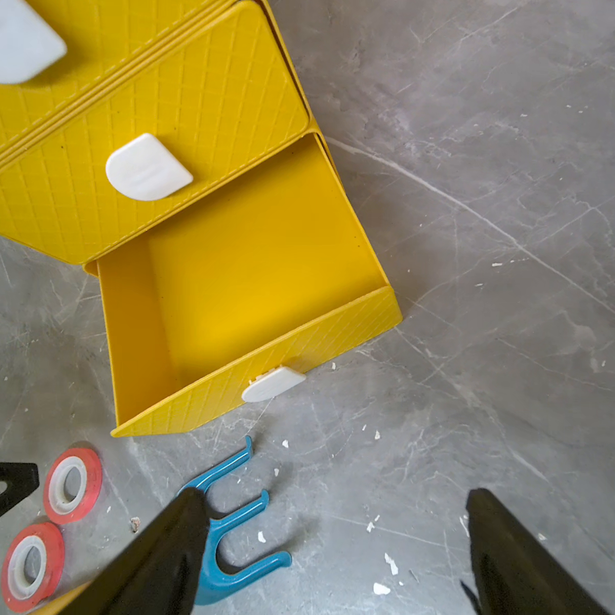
Give me the side offset to the yellow plastic drawer at pixel (214, 97), measured from the fingertips.

2.4 inches left, approximately.

Is the red tape roll at pixel (67, 509) beyond where the jaws end up after a 7 inches advance along their pointing direction? (Y/N)

N

is the red tape roll at pixel (67, 509) on the gripper's right side
(Y/N)

N

Ignoring left-right and up-down, how far ahead of the fingers along the gripper's pointing direction is the yellow plastic drawer at pixel (214, 97)?

Approx. 5.5 inches.

How far up or down in the gripper frame must the TCP shift to be aligned with the red tape roll at pixel (67, 509)?

Looks like 6.5 inches down.

